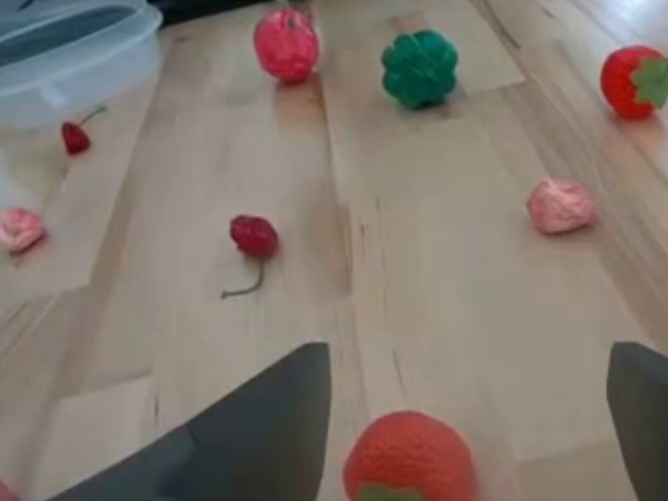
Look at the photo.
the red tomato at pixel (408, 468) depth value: 7 inches.
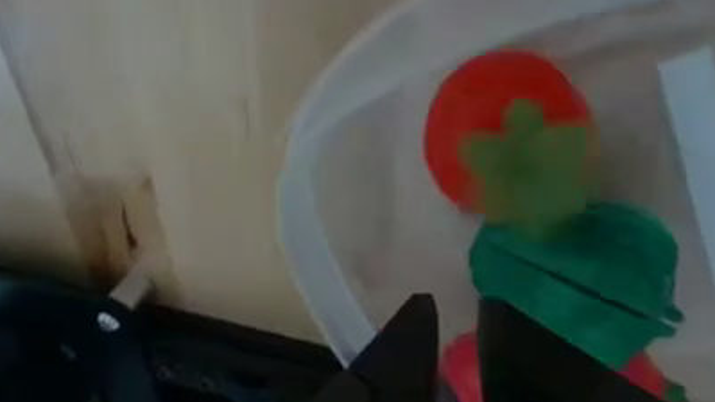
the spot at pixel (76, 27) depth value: 8 inches.
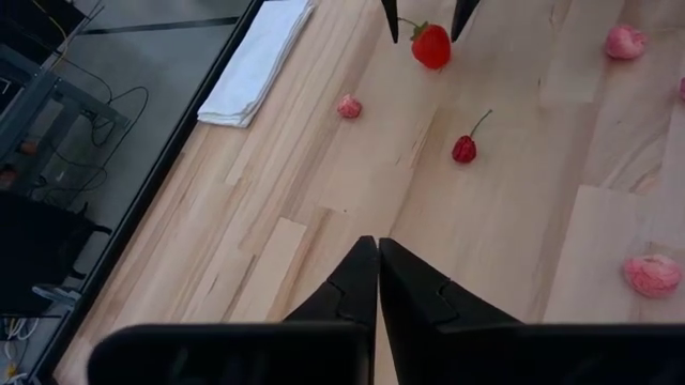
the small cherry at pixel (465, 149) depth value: 13 inches.
